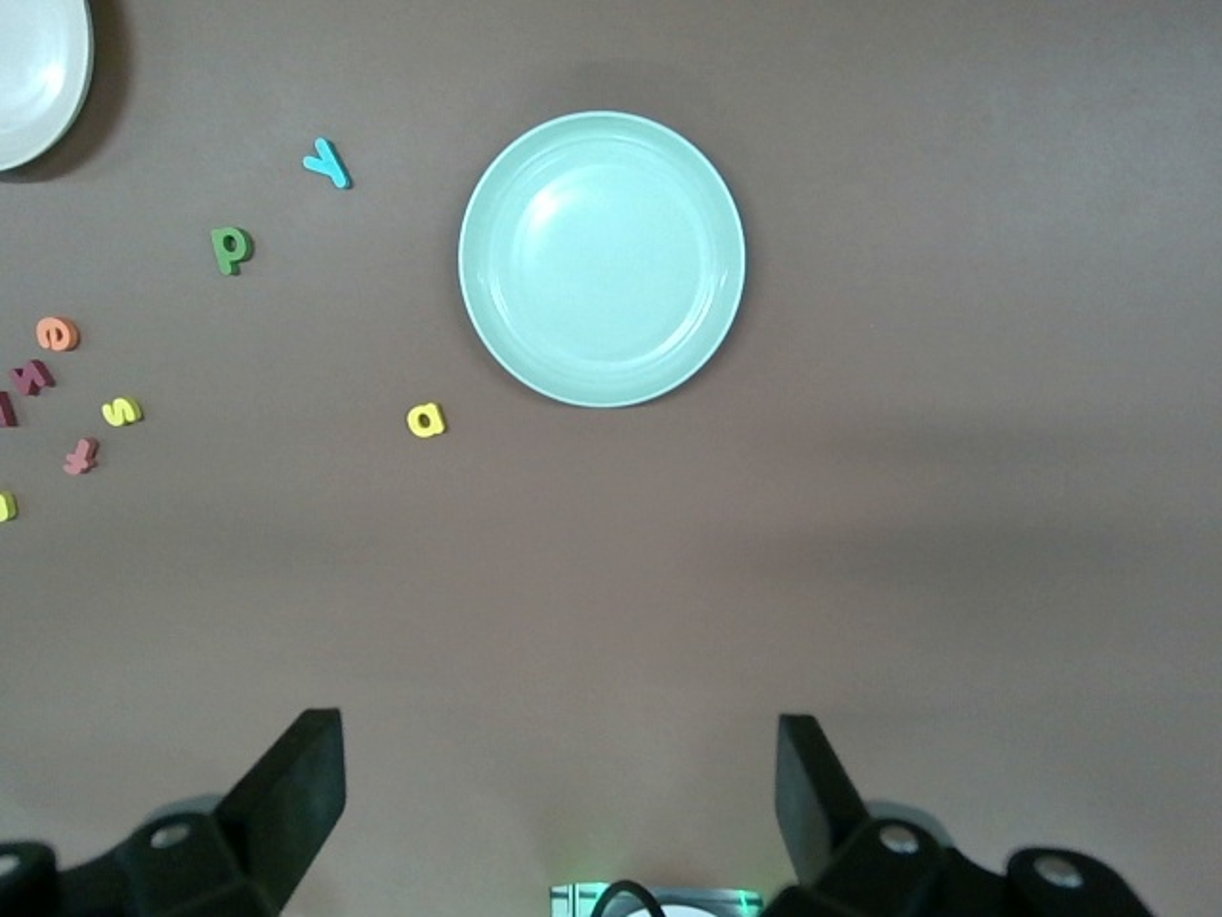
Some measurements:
Q: How wide is the blue plate at (600, 247) from the gripper's point of view?
A: It measures about 20 cm.
Q: Quick one: depth of the blue plate at (600, 247)?
A: 53 cm or so.
